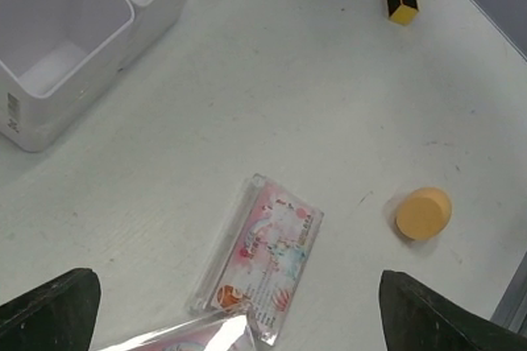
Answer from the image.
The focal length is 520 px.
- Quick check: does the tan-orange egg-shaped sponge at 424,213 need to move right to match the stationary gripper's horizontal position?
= No.
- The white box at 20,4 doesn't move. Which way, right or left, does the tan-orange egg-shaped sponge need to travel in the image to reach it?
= left
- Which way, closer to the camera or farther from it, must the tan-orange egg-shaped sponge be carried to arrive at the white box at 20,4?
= closer
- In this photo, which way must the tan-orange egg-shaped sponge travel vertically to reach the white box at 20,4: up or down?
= up
